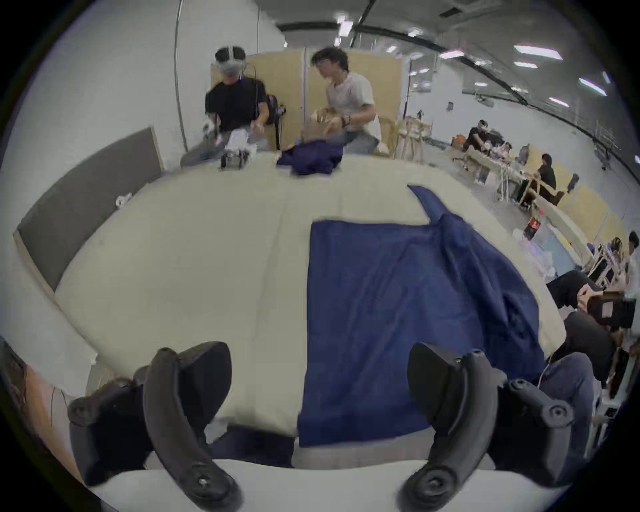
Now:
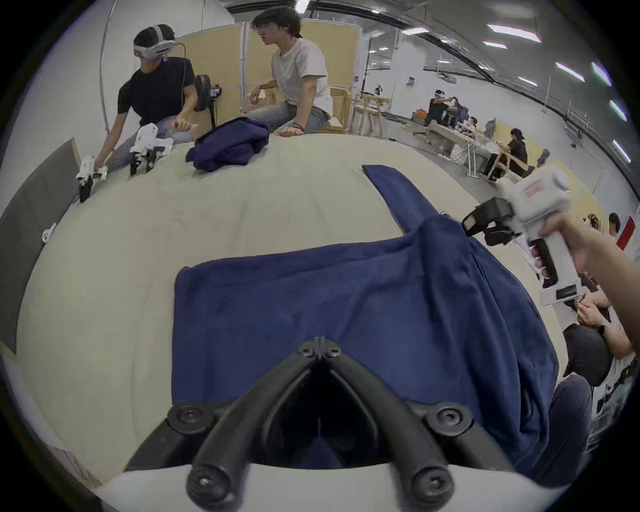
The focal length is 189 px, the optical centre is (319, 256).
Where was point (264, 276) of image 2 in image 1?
[360, 230]
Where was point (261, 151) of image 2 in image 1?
[337, 166]
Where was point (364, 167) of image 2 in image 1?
[409, 186]
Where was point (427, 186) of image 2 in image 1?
[451, 201]
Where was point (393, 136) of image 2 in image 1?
[433, 161]
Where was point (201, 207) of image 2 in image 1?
[308, 195]
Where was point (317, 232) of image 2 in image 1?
[383, 217]
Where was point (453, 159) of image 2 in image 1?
[488, 185]
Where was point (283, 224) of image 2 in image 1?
[364, 211]
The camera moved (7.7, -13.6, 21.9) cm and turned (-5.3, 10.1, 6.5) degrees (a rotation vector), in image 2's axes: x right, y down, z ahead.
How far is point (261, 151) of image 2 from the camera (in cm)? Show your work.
Same point in image 1: (337, 166)
Lens distortion: too large to triangulate
Depth ≈ 53.1 cm
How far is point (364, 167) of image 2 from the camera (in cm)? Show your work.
Same point in image 1: (409, 186)
Lens distortion: too large to triangulate
Depth ≈ 47.3 cm
